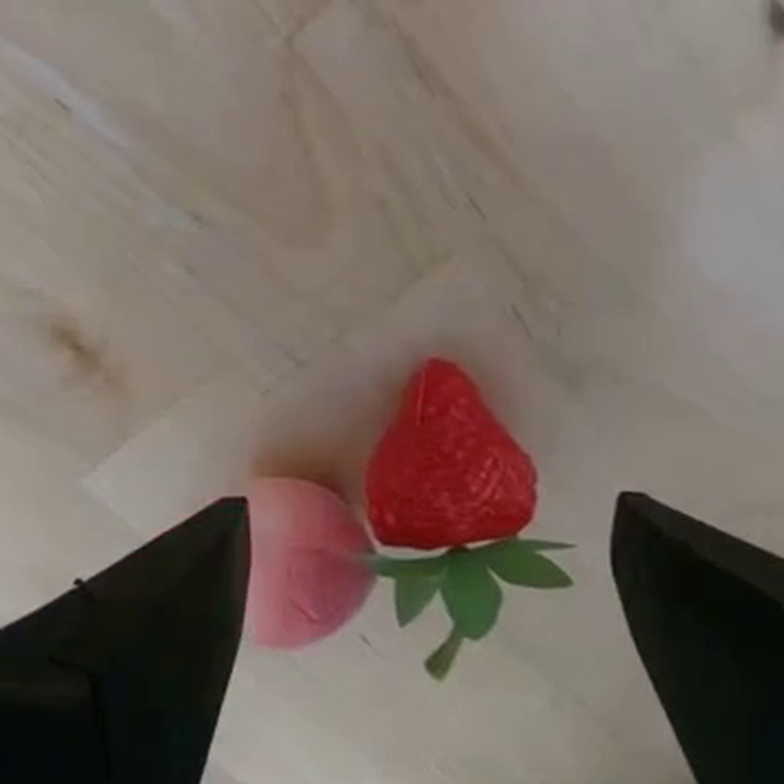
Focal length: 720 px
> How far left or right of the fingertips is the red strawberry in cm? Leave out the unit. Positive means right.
+0.7
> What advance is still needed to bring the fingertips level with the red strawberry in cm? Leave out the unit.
2.5
